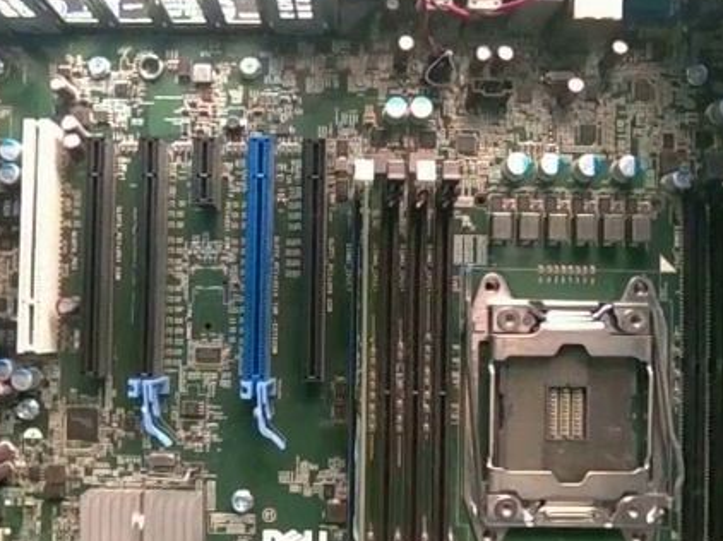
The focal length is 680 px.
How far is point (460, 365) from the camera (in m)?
0.256
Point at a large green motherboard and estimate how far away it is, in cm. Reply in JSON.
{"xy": [429, 243], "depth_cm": 25.6}
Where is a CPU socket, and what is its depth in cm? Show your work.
Pixel: (566, 396)
Edges: (567, 527), (569, 301)
Apparent size = √((569 − 567)² + (527 − 301)²) = 226 px
Actual size ≈ 8.4 cm
Depth = focal length × actual size / apparent size = 680 × 8.4 / 226 = 25.3 cm
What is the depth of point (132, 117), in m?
0.261
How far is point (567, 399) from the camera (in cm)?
25.4
